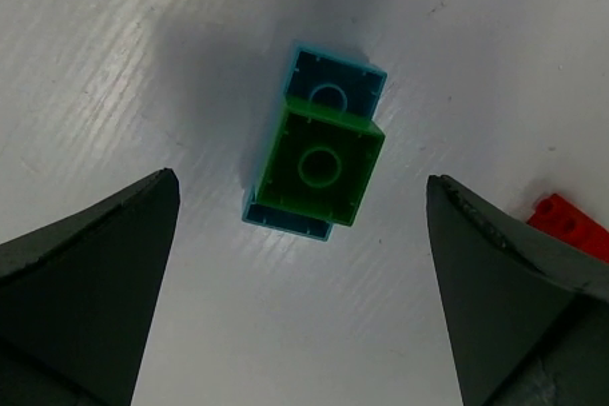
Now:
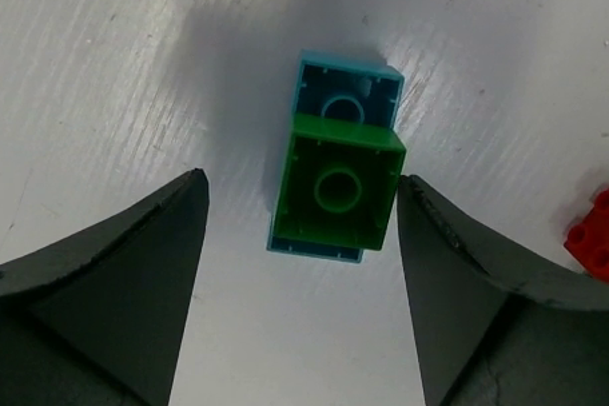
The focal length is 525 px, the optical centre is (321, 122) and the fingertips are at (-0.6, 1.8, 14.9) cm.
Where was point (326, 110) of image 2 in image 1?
[314, 95]
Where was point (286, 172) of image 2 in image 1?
[275, 145]
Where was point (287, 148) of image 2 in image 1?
[279, 123]
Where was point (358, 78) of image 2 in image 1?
[346, 69]
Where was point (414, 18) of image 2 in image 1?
[397, 24]
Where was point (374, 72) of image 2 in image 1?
[361, 66]
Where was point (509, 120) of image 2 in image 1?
[470, 127]
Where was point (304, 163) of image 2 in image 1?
[291, 140]
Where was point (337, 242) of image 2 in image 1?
[314, 214]
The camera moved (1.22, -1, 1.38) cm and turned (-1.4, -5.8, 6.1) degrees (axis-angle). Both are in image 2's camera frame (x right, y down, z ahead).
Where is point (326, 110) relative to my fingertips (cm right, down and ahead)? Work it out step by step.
Same point in image 1: (314, 95)
Lens distortion: small
Without the rotation = (314, 95) rotated by (1.4, 5.8, -6.1) degrees = (364, 80)
Disparity in x = 364 - 326 = 38 px
Pixels from centre = 364 - 321 = 43 px
Depth = (focal length × move right - pixels from centre × move ahead) / disparity = (525 × 1.22 - 43 × 1.38) / 38 = (640.5 - 59.34) / 38 = 581.16 / 38 = 15.3 cm
Right of the camera = (x - centre x) × depth / focal length = (326 - 321) × 15.3 / 525 = 0.1 cm
Down from the camera = (y - centre y) × depth / focal length = (110 - 122) × 15.3 / 525 = -0.3 cm
Offset = (right, down, depth) - fingertips = (0.1, -0.3, 15.3) - (-0.6, 1.8, 14.9) = (0.7, -2.1, 0.4) cm
Would closing now pinch that exact spot? no
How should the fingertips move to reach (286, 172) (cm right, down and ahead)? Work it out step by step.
Same point in image 1: (275, 145)
Lens distortion: small
Without the rotation = (275, 145) rotated by (1.4, 5.8, -6.1) degrees = (330, 134)
Disparity in x = 330 - 286 = 44 px
Pixels from centre = 330 - 321 = 9 px
Depth = (focal length × move right - pixels from centre × move ahead) / disparity = (525 × 1.22 - 9 × 1.38) / 44 = (640.5 - 12.42) / 44 = 628.08 / 44 = 14.3 cm
Right of the camera = (x - centre x) × depth / focal length = (286 - 321) × 14.3 / 525 = -1.0 cm
Down from the camera = (y - centre y) × depth / focal length = (172 - 122) × 14.3 / 525 = 1.4 cm
Offset = (right, down, depth) - fingertips = (-1.0, 1.4, 14.3) - (-0.6, 1.8, 14.9) = (-0.4, -0.4, -0.6) cm
Would closing now pinch that exact spot? yes
